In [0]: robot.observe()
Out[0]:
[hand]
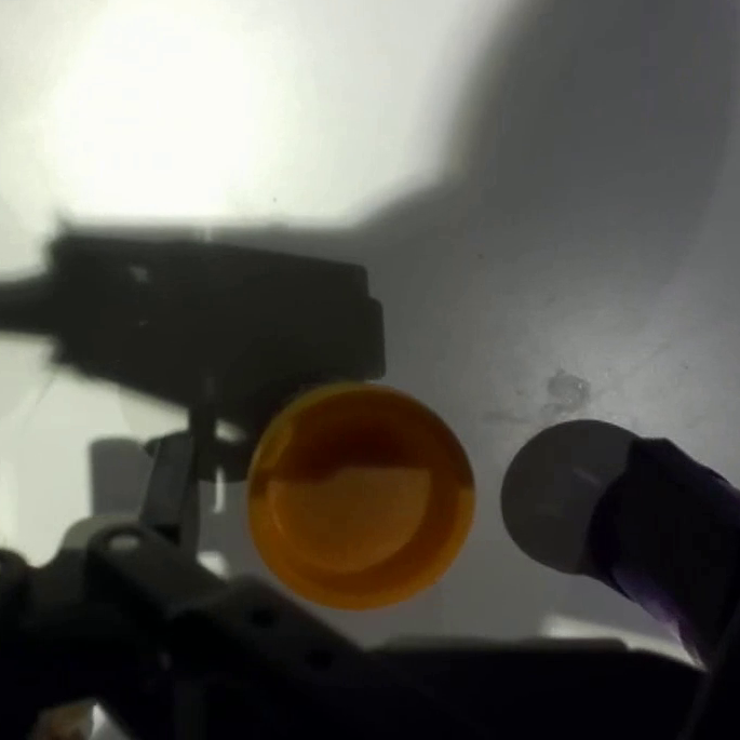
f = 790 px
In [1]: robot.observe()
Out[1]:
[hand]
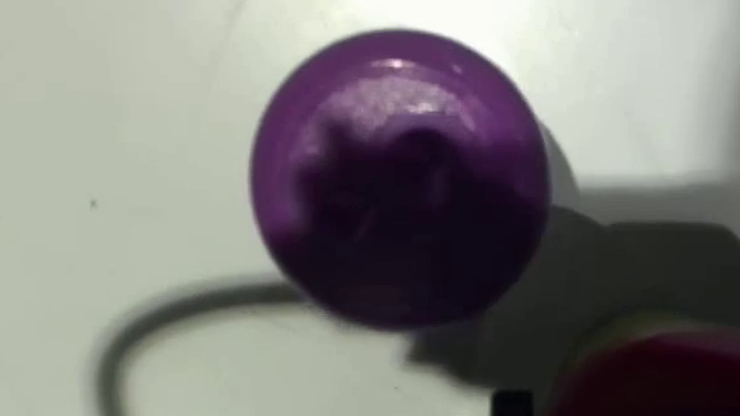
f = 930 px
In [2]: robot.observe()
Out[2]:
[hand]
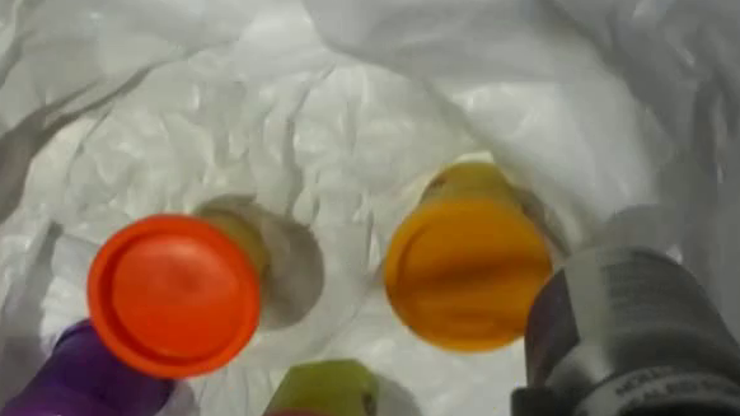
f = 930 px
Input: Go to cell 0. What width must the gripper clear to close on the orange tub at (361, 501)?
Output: 5.2 cm
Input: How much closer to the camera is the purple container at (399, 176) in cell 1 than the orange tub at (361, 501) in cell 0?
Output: 4.4 cm
